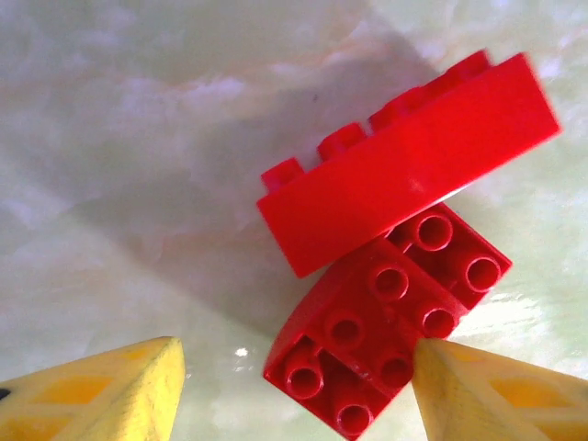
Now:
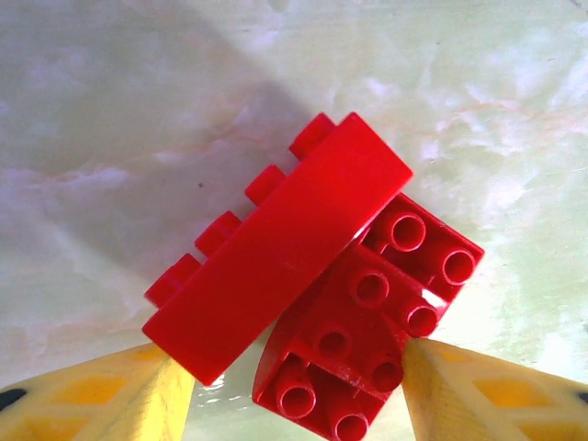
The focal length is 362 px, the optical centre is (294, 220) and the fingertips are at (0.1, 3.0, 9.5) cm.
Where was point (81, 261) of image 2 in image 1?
[196, 171]
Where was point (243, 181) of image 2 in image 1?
[359, 95]
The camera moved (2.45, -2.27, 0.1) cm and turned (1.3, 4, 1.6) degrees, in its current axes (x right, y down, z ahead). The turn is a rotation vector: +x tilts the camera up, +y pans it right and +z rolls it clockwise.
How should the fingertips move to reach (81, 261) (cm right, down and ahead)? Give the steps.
Match in image 1: (196, 171)
Lens distortion: small
With the camera's turn undone = (196, 171) rotated by (-1.3, -4, -1.6) degrees = (167, 182)
Parallax in x = 167 - 81 = 86 px
Pixels from centre = 167 - 294 = -127 px
Depth = (focal length * move right - pixels from centre * move ahead) / parallax = (362 * 2.45 - (-127) * 0.1) / 86 = (886.9 - (-12.7)) / 86 = 899.6 / 86 = 10.5 cm
Right of the camera = (x - centre x) * depth / focal length = (81 - 294) * 10.5 / 362 = -6.2 cm
Down from the camera = (y - centre y) * depth / focal length = (261 - 220) * 10.5 / 362 = 1.2 cm
From the fingertips = (right, down, depth) - fingertips = (-6.2, 1.2, 10.5) - (0.1, 3.0, 9.5) = (-6.3, -1.8, 1.0) cm
Would the fingertips close on that exact spot? no
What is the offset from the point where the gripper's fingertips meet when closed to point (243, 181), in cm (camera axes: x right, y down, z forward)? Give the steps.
Match in image 1: (359, 95)
Lens distortion: small
With the camera's turn undone = (359, 95) rotated by (-1.3, -4, -1.6) degrees = (329, 104)
Parallax in x = 329 - 243 = 86 px
Pixels from centre = 329 - 294 = 35 px
Depth = (focal length * move right - pixels from centre * move ahead) / parallax = (362 * 2.45 - 35 * 0.1) / 86 = (886.9 - 3.5) / 86 = 883.4 / 86 = 10.3 cm
Right of the camera = (x - centre x) * depth / focal length = (243 - 294) * 10.3 / 362 = -1.5 cm
Down from the camera = (y - centre y) * depth / focal length = (181 - 220) * 10.3 / 362 = -1.1 cm
From the fingertips = (right, down, depth) - fingertips = (-1.5, -1.1, 10.3) - (0.1, 3.0, 9.5) = (-1.6, -4.1, 0.8) cm
Would the fingertips close on that exact spot? no
